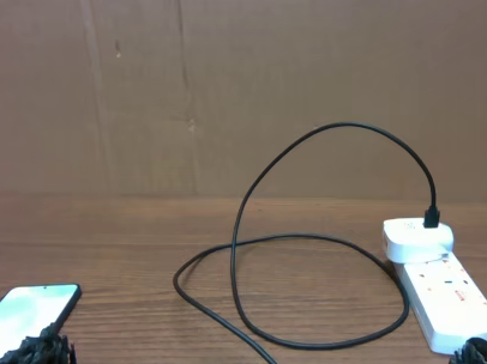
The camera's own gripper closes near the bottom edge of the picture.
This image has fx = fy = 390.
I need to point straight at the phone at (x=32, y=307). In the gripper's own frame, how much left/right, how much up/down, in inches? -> Left 9.3 inches, then down 6.7 inches
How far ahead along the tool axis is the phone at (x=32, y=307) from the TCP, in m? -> 0.236 meters
